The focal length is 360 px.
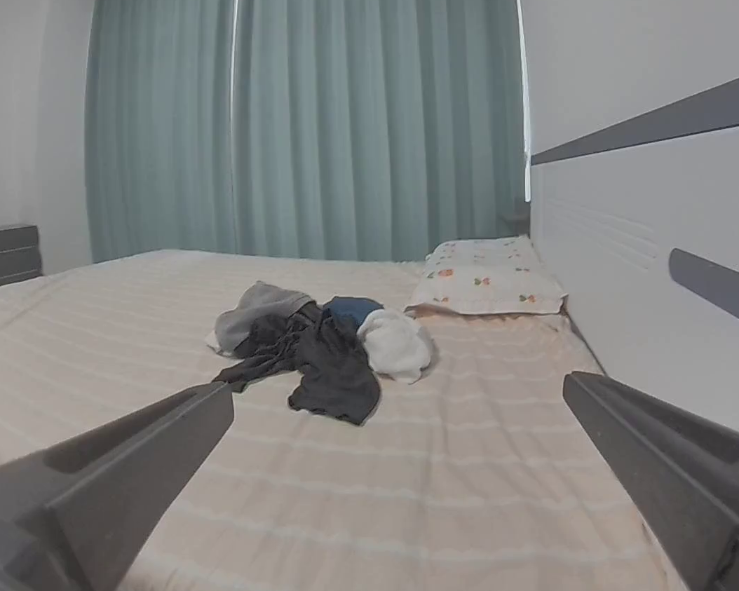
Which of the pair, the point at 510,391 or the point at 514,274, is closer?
the point at 510,391

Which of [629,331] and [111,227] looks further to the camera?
[111,227]

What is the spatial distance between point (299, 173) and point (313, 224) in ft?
0.998

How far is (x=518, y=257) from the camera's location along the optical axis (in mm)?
1160

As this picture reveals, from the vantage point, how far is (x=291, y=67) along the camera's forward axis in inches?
70.35

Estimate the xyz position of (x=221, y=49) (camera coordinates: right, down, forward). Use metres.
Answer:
(-0.983, -1.502, 1.863)

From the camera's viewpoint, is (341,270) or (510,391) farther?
(341,270)

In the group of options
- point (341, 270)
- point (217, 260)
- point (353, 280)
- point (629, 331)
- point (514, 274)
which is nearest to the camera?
point (629, 331)

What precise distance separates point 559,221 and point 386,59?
1355mm

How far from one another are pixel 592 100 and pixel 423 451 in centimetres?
72.2

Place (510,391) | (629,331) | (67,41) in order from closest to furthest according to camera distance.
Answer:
(629,331) → (510,391) → (67,41)

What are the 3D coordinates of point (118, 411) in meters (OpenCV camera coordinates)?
(-0.436, 0.224, 0.578)

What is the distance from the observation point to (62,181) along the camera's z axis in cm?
232.4

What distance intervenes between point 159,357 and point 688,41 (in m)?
1.062

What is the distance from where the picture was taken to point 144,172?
229.4 centimetres

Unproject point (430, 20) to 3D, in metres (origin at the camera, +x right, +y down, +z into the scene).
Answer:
(0.317, -1.412, 1.518)

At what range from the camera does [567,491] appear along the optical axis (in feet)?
1.302

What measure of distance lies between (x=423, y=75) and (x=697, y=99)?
166.7 cm

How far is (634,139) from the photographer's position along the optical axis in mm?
423

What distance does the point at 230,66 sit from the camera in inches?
74.02

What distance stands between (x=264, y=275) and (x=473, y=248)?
83.3cm

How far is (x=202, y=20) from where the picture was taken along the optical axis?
183.7 centimetres

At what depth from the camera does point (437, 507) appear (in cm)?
41.0
